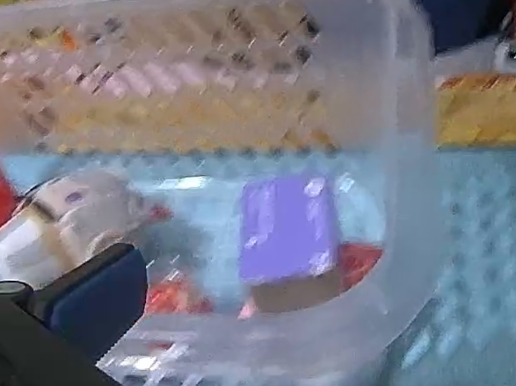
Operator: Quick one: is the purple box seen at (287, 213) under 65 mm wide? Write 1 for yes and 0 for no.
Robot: 1
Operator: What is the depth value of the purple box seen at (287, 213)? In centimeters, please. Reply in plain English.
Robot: In this image, the depth of the purple box seen at (287, 213) is roughly 26.7 cm.
